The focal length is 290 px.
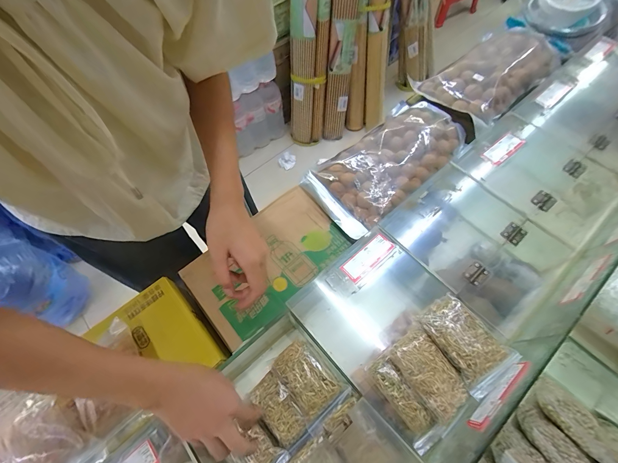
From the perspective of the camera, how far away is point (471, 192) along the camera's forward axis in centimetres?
56.5

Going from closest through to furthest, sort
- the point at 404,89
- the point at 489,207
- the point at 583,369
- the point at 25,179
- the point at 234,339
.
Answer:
the point at 25,179
the point at 583,369
the point at 234,339
the point at 489,207
the point at 404,89

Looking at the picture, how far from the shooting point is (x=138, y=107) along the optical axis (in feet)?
0.852

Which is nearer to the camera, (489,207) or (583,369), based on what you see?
(583,369)

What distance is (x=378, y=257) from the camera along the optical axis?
46.5cm

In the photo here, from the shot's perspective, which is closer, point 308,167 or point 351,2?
point 351,2

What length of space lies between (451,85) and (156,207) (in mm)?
670

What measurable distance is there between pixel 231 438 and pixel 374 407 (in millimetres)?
186

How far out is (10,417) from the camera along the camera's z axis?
423 mm

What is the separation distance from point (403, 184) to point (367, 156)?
8.8cm

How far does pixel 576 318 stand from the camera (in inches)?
15.29

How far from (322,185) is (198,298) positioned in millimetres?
321

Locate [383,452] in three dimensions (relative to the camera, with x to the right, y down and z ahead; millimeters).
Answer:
(93, 278, 361)

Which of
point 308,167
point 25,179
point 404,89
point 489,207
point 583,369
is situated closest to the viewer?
point 25,179

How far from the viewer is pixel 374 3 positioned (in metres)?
1.135

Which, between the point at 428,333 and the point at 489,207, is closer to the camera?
the point at 428,333

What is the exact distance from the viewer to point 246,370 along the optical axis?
0.487 meters

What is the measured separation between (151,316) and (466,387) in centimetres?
47.3

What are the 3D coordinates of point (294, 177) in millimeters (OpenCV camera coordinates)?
(-75, -279, 1486)

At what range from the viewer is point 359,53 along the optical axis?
129.2 centimetres

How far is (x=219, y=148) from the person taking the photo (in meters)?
0.346

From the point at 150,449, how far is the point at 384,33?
1.498 metres

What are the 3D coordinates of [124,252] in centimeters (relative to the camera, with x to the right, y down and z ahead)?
(-37.4, 4.2, 58.5)
